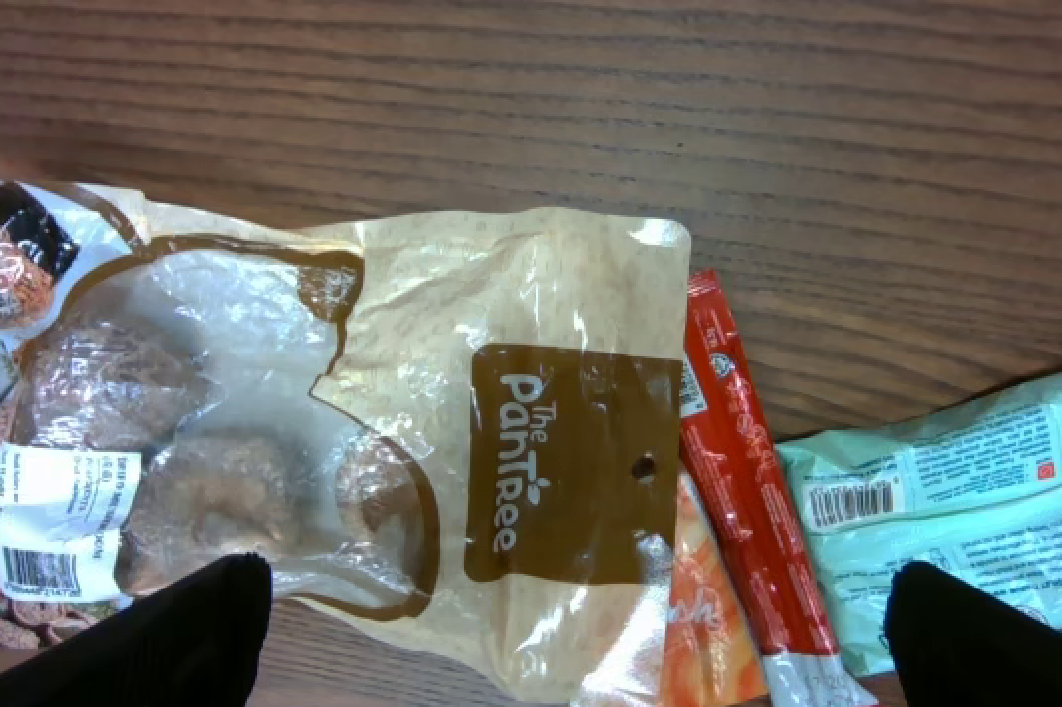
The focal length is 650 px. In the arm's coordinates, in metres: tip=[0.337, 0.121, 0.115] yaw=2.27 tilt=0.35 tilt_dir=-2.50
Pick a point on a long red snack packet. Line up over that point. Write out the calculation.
Long red snack packet: pixel (728, 447)
Where the gripper would land: (577, 449)
Gap right in the picture ~ 0.047 m
Gap up in the picture ~ -0.002 m
Picture right, in the arm's axes = (cos(yaw), sin(yaw)) = (cos(2.27), sin(2.27)) = (-0.644, 0.765)
Picture up, in the arm's axes = (-sin(yaw), cos(yaw)) = (-0.765, -0.644)
Move = gap right * picture right + gap up * picture up = 0.047 * (-0.644, 0.765) + (-0.002) * (-0.765, -0.644) = (-0.029, 0.037) m
New position = tip + move = (0.337, 0.121) + (-0.029, 0.037) = (0.308, 0.158) m
Distance to move = sqrt((-0.029)**2 + 0.037**2) = 0.047 m
Lined up to begin with (within 0.02 m)? 0.047 >= 0.02, so no
